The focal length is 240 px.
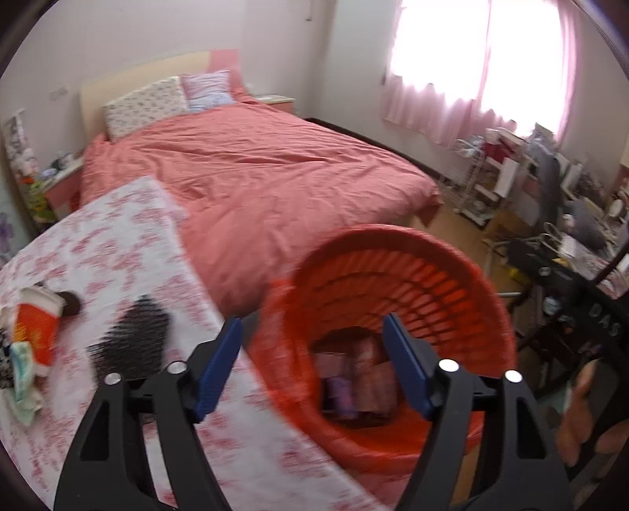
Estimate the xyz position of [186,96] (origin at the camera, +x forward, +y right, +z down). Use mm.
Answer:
(1466, -1039, -1320)

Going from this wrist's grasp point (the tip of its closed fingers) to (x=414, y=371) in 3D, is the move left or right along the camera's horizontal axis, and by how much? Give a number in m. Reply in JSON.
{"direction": "right", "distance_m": 0.036}

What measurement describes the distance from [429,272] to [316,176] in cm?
64.0

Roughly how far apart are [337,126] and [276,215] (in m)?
2.54

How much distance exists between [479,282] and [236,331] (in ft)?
0.95

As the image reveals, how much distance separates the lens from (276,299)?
0.21 metres

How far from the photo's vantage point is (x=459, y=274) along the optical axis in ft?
0.93

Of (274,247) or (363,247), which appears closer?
(363,247)

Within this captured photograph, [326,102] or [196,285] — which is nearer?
[196,285]

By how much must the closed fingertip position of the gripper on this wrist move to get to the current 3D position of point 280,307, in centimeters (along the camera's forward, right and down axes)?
(7.8, -2.9, 0.9)

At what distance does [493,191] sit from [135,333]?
2.10 m

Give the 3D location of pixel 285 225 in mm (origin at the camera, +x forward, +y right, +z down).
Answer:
(652, -76, -85)

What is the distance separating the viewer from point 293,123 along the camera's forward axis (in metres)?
1.37

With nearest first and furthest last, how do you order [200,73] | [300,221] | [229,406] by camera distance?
[229,406] < [300,221] < [200,73]

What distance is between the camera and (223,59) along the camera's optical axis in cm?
156.1

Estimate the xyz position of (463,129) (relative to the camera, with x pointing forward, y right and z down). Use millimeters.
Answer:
(1596, 1306, -1111)

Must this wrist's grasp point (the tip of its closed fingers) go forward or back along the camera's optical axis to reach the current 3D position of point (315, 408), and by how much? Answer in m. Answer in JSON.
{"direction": "forward", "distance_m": 0.026}

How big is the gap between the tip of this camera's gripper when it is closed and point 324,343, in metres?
0.31

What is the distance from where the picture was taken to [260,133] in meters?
1.21

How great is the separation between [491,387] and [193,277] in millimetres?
240

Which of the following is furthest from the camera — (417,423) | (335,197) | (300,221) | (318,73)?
(318,73)

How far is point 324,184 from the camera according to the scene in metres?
0.82

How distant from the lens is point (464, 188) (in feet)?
6.14

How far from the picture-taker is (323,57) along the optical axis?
7.313 feet

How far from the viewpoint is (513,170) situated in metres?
1.13

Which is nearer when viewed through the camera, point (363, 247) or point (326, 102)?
point (363, 247)

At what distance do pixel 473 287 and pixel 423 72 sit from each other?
2.34m
